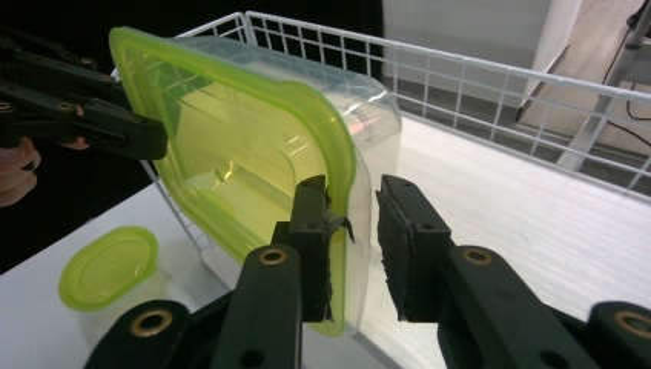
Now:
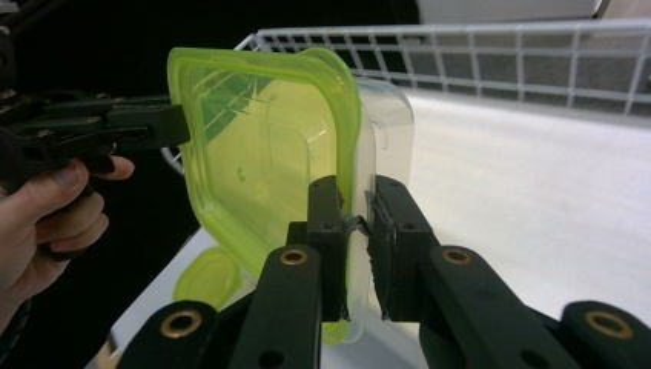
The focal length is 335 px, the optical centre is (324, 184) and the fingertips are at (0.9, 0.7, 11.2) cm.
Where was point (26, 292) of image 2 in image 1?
out of view
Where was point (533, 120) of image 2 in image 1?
[500, 158]
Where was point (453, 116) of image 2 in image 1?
[428, 139]
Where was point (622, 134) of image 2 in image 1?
[574, 184]
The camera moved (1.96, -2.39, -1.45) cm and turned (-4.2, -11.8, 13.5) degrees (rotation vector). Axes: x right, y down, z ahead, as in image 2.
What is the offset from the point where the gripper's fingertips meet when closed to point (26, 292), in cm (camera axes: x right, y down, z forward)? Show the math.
Same point in image 1: out of view, so can't triangulate
Estimated depth ≈ 23.6 cm
Right of the camera ≈ -21.2 cm
Down from the camera ≈ 7.7 cm
From the fingertips = (right, down, depth) - fingertips = (-21.2, 7.7, 23.6) - (0.9, 0.7, 11.2) = (-22.1, 7.0, 12.4) cm
Between the fingers? no
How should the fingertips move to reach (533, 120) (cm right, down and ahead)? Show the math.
Same point in image 1: (500, 158)
Lens distortion: small
Without the rotation = (500, 158) rotated by (4.2, 11.8, -13.5) degrees = (586, 72)
Disparity in x = 586 - 533 = 53 px
Pixels from centre = 586 - 324 = 262 px
Depth = (focal length × move right - pixels from centre × move ahead) / disparity = (335 × 1.96 - 262 × (-1.45)) / 53 = (656.6 - (-379.9)) / 53 = 1036.5 / 53 = 19.6 cm
Right of the camera = (x - centre x) × depth / focal length = (533 - 324) × 19.6 / 335 = 12.2 cm
Down from the camera = (y - centre y) × depth / focal length = (120 - 184) × 19.6 / 335 = -3.7 cm
From the fingertips = (right, down, depth) - fingertips = (12.2, -3.7, 19.6) - (0.9, 0.7, 11.2) = (11.3, -4.4, 8.4) cm
Between the fingers? no
